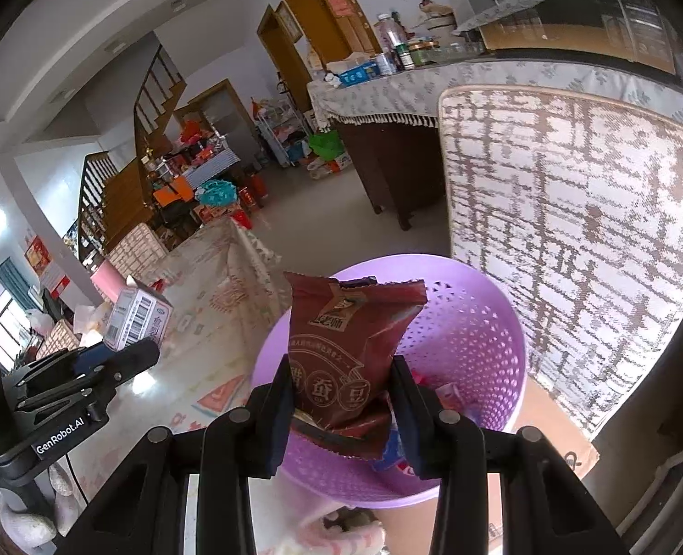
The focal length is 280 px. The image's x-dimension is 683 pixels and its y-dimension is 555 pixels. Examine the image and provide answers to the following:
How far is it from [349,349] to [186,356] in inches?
12.38

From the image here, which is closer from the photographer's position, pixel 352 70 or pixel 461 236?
pixel 461 236

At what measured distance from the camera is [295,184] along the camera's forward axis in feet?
10.491

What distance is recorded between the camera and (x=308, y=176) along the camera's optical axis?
3217 mm

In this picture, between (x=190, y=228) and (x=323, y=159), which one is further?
(x=323, y=159)

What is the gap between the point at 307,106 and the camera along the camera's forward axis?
334.0cm

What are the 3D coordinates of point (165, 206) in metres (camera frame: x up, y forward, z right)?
(0.739, 2.412, -1.789)

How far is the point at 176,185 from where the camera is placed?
8.059 ft

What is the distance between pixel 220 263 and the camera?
1.584 feet

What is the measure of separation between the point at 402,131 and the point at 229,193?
1.801 m

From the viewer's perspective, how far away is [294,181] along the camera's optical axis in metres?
3.325

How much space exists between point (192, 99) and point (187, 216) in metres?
2.749

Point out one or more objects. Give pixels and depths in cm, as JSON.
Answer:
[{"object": "dark red snack bag", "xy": [350, 362], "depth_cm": 9.8}, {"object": "purple basket", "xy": [479, 339], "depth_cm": 24.9}]

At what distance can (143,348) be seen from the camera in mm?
145

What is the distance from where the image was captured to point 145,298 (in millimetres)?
154

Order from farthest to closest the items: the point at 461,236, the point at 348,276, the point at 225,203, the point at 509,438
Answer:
the point at 225,203 > the point at 461,236 > the point at 348,276 > the point at 509,438

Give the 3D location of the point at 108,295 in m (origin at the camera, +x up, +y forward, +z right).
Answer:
(-0.037, 0.519, -0.576)

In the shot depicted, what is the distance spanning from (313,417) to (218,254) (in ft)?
1.618
